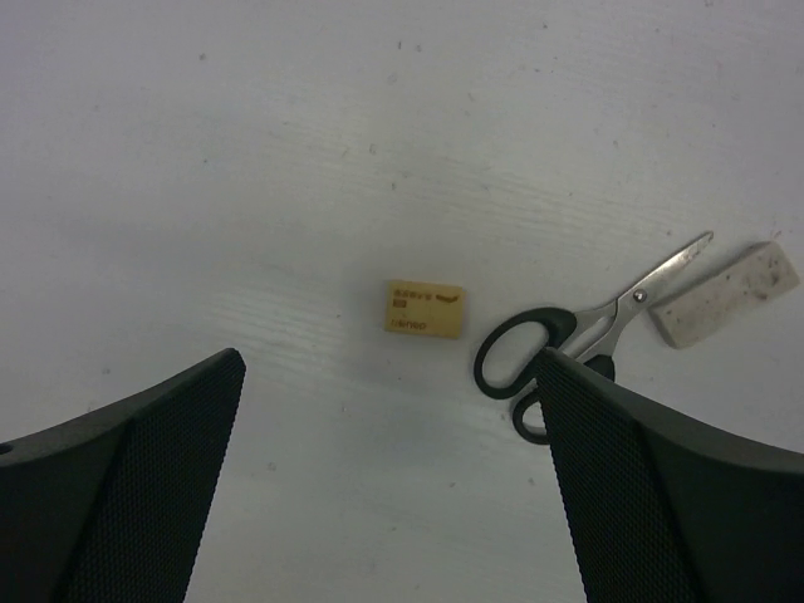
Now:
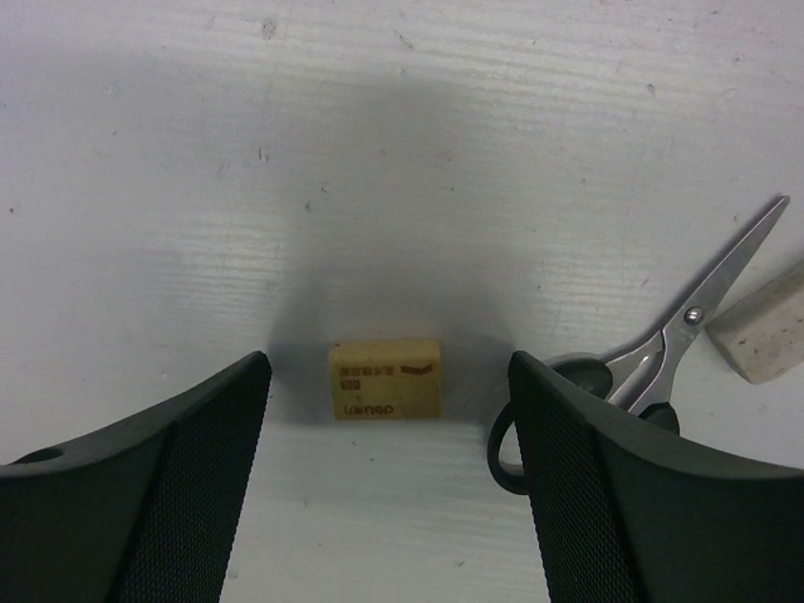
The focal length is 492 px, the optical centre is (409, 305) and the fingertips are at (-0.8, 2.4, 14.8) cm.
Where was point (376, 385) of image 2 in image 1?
[417, 306]
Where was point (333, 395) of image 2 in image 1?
[386, 310]
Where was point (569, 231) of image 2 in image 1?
[559, 223]
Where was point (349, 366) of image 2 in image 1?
[401, 289]
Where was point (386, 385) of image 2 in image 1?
[424, 307]
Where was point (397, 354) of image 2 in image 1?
[434, 288]
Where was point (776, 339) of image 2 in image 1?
[692, 314]
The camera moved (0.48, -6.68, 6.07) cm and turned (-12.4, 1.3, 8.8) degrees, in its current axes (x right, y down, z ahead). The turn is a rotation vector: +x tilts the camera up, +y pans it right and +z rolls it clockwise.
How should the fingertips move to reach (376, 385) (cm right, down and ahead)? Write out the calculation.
In image 1: (417, 306)
Lens distortion: small
With the camera's turn undone = (417, 306) rotated by (12.4, -1.3, -8.8) degrees = (398, 198)
Parallax in y = 198 - 385 = -187 px
Pixels from centre = 198 - 305 = -107 px
Depth = (focal length * move down - pixels from centre * move ahead) / parallax = (492 * (-6.68) - (-107) * 6.07) / (-187) = (-3286.56 - (-649.49)) / (-187) = -2637.07 / (-187) = 14.1 cm
Right of the camera = (x - centre x) * depth / focal length = (376 - 409) * 14.1 / 492 = -0.9 cm
Down from the camera = (y - centre y) * depth / focal length = (385 - 305) * 14.1 / 492 = 2.3 cm
From the fingertips = (right, down, depth) - fingertips = (-0.9, 2.3, 14.1) - (-0.8, 2.4, 14.8) = (-0.1, -0.1, -0.7) cm
If I closed now, would that point be between the fingertips? yes
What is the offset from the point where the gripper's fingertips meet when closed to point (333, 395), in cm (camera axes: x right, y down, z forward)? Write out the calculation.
In image 1: (386, 310)
Lens distortion: small
With the camera's turn undone = (386, 310) rotated by (12.4, -1.3, -8.8) degrees = (367, 207)
Parallax in y = 207 - 395 = -188 px
Pixels from centre = 207 - 305 = -98 px
Depth = (focal length * move down - pixels from centre * move ahead) / parallax = (492 * (-6.68) - (-98) * 6.07) / (-188) = (-3286.56 - (-594.86)) / (-188) = -2691.7 / (-188) = 14.3 cm
Right of the camera = (x - centre x) * depth / focal length = (333 - 409) * 14.3 / 492 = -2.2 cm
Down from the camera = (y - centre y) * depth / focal length = (395 - 305) * 14.3 / 492 = 2.6 cm
From the fingertips = (right, down, depth) - fingertips = (-2.2, 2.6, 14.3) - (-0.8, 2.4, 14.8) = (-1.4, 0.2, -0.5) cm
If I closed now, would that point be between the fingertips? yes
